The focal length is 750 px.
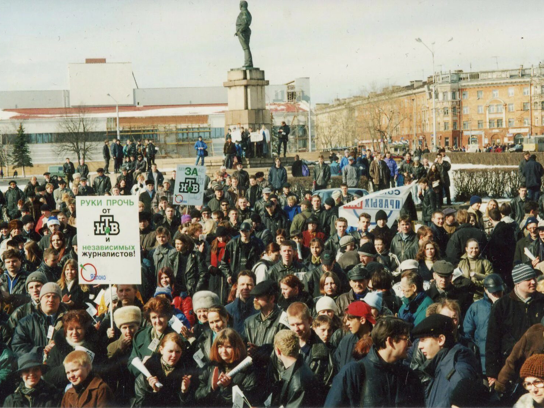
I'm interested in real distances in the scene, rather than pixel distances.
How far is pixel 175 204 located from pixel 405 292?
26.0 feet

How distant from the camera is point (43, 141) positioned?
75636mm

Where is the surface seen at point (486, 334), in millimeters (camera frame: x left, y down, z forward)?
(-1884, 1148, 6604)

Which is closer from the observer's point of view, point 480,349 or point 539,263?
point 480,349

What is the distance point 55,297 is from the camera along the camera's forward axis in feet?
22.7

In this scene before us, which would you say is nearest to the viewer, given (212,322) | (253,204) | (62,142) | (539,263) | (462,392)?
(462,392)

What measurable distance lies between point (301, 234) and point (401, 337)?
5.30 meters

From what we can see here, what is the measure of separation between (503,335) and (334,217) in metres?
6.08

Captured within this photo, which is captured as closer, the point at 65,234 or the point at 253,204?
the point at 65,234

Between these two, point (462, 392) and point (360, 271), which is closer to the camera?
point (462, 392)

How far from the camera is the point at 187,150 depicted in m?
76.1

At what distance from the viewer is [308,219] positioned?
11.5 meters

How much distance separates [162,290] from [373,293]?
2346mm

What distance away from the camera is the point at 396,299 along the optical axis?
707 cm

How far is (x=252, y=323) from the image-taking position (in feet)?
21.4

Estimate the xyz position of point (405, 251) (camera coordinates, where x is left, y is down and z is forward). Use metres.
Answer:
(-1.71, 0.61, 9.59)

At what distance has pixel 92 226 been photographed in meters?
7.45

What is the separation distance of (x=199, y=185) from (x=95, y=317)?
22.5 feet

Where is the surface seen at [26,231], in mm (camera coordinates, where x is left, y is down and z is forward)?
(4103, 466, 12470)

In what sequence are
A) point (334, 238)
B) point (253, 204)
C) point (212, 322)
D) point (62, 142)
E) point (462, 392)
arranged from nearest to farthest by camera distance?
1. point (462, 392)
2. point (212, 322)
3. point (334, 238)
4. point (253, 204)
5. point (62, 142)

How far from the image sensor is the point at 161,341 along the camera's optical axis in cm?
575

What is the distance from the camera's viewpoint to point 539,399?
4.25 meters

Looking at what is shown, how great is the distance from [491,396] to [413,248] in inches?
166
